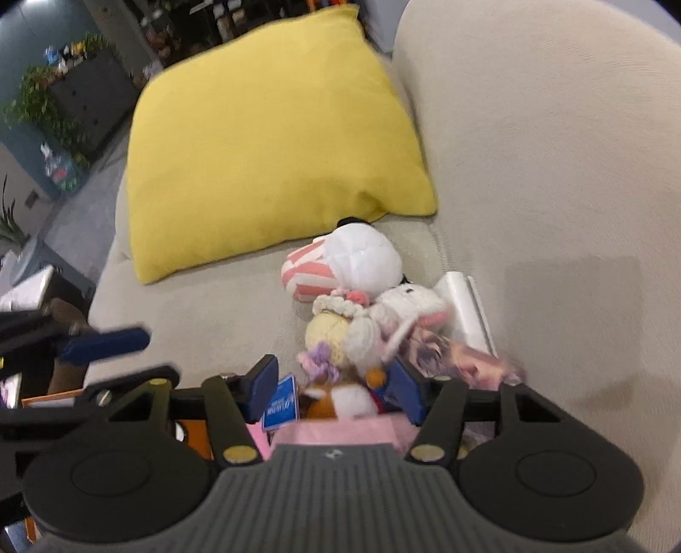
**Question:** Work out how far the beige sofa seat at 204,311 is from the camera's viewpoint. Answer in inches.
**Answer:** 14.8

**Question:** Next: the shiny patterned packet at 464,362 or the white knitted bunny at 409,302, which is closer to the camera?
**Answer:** shiny patterned packet

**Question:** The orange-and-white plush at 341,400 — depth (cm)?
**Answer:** 20.9

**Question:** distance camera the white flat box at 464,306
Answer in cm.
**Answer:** 25.7

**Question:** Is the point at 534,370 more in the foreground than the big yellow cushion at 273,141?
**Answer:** Yep

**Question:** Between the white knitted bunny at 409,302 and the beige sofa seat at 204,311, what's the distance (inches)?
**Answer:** 10.1

